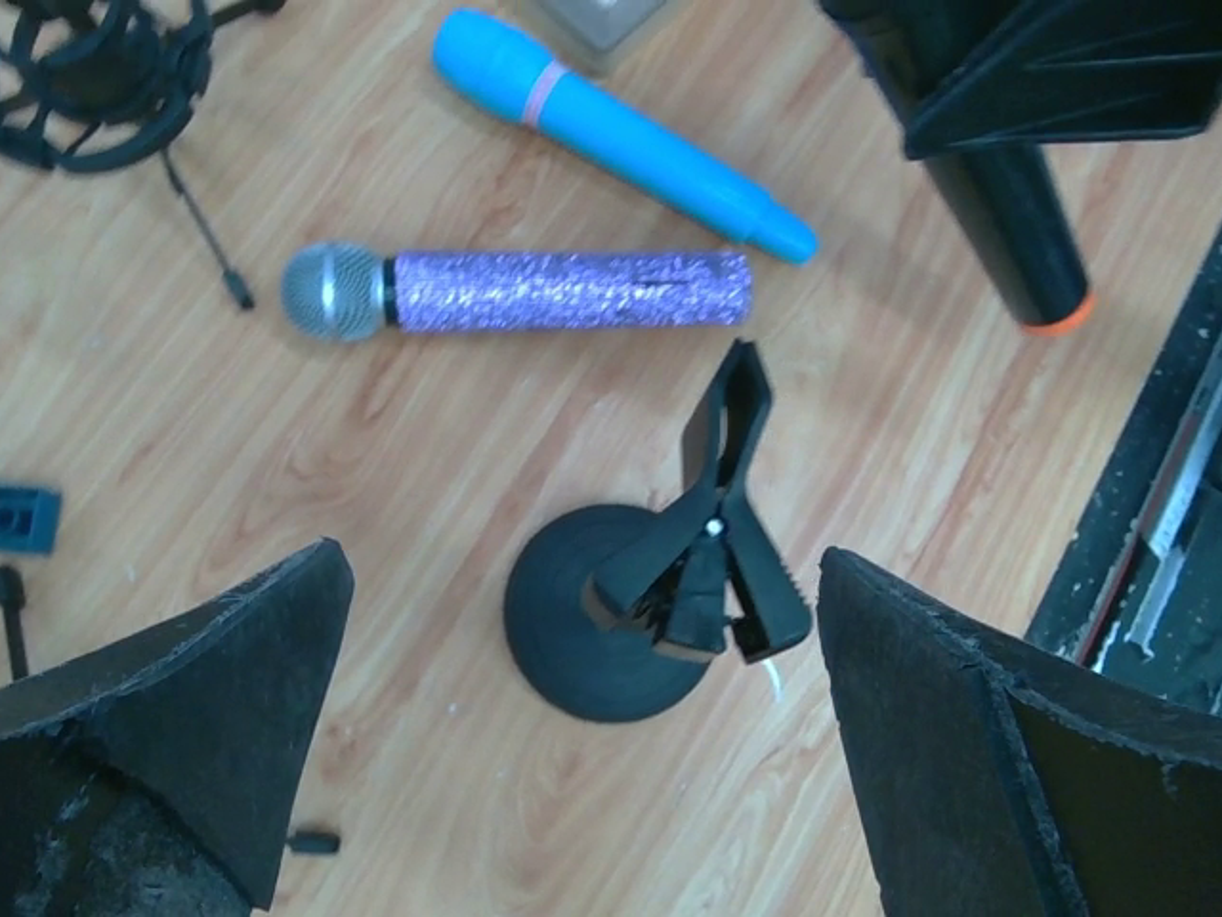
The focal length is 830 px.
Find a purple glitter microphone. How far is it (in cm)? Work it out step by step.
Position in the image: (354, 291)
Edges: (281, 292), (751, 292)
Span in the image = 751 - 281 = 470 px
Real span ≈ 23.7 cm
Distance = focal length × real span / span in the image = 830 × 23.7 / 470 = 41.9 cm
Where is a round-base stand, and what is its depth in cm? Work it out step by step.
Position in the image: (596, 669)
Edges: (559, 518), (631, 721)
Span in the image = √((631 - 559)² + (721 - 518)²) = 215 px
Real span ≈ 10.7 cm
Distance = focal length × real span / span in the image = 830 × 10.7 / 215 = 41.3 cm
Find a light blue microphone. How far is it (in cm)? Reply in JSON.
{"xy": [501, 67], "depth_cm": 44.1}
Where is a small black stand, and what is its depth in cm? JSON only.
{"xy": [619, 619], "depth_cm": 18.9}
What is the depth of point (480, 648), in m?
0.416
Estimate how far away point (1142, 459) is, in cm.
46.4
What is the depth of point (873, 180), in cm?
48.5
